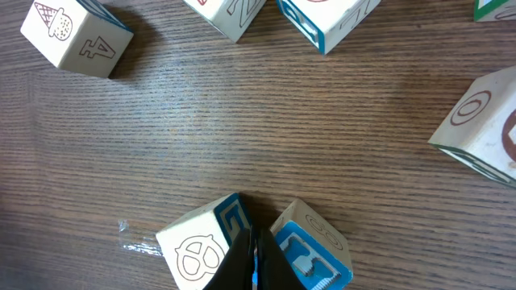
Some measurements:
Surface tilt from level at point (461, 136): 90°
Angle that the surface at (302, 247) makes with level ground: 8°
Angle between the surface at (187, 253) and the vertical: 89°
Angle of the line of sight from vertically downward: 15°
